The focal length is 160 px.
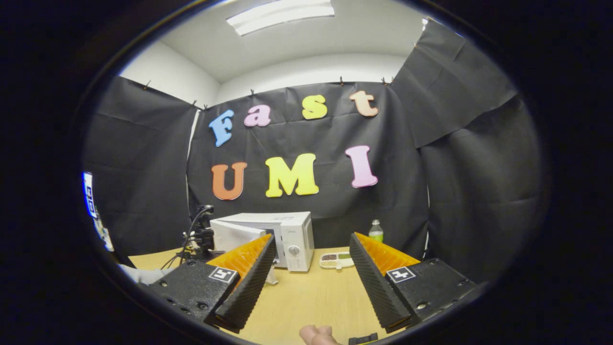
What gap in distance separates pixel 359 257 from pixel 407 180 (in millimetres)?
944

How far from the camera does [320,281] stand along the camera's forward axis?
0.431m

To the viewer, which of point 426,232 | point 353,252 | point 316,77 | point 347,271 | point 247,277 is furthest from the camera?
point 316,77

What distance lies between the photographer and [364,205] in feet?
2.867

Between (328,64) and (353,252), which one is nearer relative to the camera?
(353,252)

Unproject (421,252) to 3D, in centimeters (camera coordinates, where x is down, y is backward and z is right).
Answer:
(63.1, -74.2, 82.3)

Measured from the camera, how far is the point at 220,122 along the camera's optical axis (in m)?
1.011

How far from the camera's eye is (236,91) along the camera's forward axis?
4.233 feet

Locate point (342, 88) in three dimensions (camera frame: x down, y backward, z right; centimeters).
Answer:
(-79.6, -102.3, 27.7)

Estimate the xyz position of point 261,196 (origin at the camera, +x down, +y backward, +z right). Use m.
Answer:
(0.154, -0.966, -0.304)

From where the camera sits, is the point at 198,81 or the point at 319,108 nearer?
the point at 319,108

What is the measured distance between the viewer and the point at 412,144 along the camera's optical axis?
2.835ft

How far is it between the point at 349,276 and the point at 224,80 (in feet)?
8.256

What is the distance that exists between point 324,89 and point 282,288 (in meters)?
1.401

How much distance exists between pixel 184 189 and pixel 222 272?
116.7 cm

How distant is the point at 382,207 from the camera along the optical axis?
33.65 inches

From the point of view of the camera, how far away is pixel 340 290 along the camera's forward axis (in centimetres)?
35.3

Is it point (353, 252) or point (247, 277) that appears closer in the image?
point (247, 277)

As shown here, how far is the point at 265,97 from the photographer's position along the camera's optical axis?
1.100 m

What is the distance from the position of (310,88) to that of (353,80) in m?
0.429

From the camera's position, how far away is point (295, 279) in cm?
44.9

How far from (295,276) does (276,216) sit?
1.110ft

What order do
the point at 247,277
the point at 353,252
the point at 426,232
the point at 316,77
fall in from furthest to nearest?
the point at 316,77 > the point at 426,232 > the point at 353,252 > the point at 247,277
